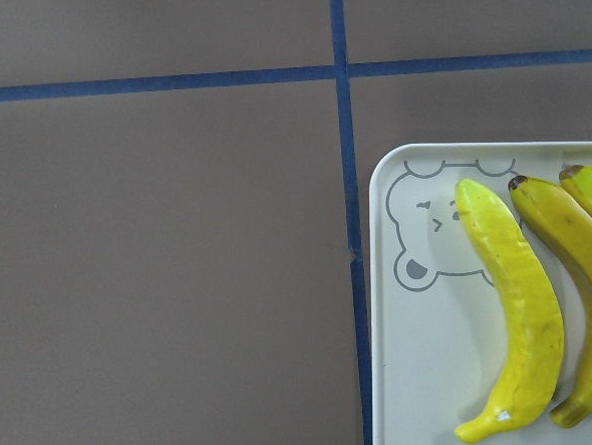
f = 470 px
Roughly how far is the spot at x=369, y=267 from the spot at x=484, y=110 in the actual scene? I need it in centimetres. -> Just about 15 centimetres.
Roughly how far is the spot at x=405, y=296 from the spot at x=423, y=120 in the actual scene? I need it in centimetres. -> Just about 13 centimetres.
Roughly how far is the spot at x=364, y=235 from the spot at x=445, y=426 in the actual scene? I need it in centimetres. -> Just about 16 centimetres.
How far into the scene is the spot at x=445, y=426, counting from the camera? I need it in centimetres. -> About 36 centimetres from the camera.
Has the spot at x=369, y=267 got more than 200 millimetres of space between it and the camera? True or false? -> True.
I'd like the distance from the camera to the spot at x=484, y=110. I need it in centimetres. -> 35 centimetres.
